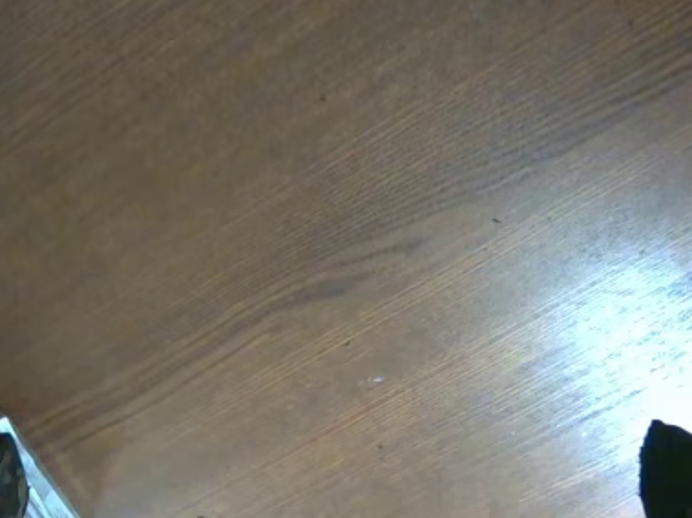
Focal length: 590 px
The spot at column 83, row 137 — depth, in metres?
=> 0.325 m
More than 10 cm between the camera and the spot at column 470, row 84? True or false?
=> true
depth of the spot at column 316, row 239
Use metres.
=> 0.343 m
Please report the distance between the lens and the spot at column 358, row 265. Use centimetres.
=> 34.7 cm
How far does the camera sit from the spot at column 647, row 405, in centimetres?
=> 37.6 cm
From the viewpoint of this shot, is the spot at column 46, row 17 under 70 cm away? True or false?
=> true
